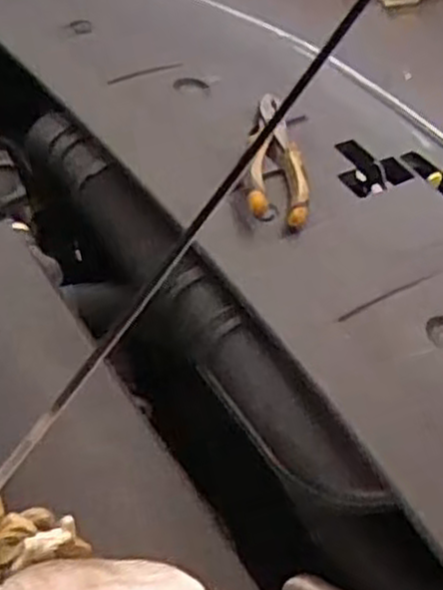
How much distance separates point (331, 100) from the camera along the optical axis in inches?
34.33

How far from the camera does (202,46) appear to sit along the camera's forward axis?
908mm

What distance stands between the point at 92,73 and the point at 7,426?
442mm

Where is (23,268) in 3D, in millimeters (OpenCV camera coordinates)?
(-152, -21, 622)

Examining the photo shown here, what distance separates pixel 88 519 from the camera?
1.617ft

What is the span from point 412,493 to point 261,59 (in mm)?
555

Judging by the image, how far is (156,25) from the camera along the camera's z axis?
93.4cm

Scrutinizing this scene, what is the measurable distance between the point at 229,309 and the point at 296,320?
5.7cm

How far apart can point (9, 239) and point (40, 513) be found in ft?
1.014

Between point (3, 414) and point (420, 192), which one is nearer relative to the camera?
point (3, 414)

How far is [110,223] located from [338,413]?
0.300 metres

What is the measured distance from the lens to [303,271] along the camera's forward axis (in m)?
0.672

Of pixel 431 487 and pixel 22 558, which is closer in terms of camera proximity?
pixel 22 558

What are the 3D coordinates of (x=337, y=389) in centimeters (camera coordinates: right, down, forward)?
(9.1, 7.3, 61.4)

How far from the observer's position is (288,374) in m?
0.611

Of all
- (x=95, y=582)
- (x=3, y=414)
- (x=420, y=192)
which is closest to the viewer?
(x=95, y=582)

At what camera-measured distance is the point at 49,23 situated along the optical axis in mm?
876

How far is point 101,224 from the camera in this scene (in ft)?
2.533

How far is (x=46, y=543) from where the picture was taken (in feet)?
1.177

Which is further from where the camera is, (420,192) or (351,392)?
(420,192)

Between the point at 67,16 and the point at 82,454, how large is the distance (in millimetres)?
569

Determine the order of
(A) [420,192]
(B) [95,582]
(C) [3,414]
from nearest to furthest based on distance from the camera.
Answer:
(B) [95,582] → (C) [3,414] → (A) [420,192]

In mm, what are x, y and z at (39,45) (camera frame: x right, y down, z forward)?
(-194, -269, 848)
